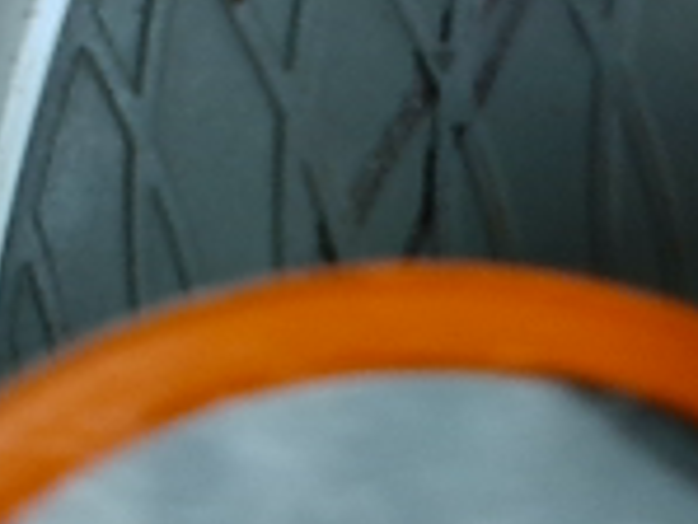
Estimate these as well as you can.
Depth to the dark ribbed mat at (x=555, y=7), please. Give it in cm. A rough figure will do. 9 centimeters
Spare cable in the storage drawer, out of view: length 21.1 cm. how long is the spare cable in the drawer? The spare cable is 21.1 cm long.
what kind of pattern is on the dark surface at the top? branching, crisscrossing dark lines
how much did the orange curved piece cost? can't tell price from a photo
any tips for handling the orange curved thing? grip the band gently, close slowly
Depth of the surface at (x=616, y=58) from the viewer in cm? A rough figure will do. 9 centimeters
depth of the surface at (x=367, y=254)
Give it in cm. A rough figure will do. 9 centimeters
